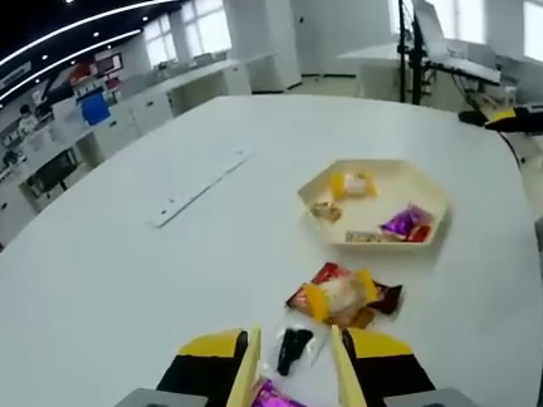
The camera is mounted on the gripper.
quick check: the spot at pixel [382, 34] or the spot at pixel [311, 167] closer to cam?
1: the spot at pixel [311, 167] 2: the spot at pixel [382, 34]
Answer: 1
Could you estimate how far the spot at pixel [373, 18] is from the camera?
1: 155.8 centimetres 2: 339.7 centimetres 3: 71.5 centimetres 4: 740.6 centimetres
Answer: 2
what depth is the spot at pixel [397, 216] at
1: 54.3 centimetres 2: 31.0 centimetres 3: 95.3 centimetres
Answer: 2
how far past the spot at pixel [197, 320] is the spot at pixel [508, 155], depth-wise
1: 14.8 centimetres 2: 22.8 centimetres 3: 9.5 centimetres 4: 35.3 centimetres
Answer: 1
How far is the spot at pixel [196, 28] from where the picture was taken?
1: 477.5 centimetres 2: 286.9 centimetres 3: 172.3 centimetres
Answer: 1
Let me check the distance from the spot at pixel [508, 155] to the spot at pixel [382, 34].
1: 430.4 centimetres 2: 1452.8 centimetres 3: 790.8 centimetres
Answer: 1
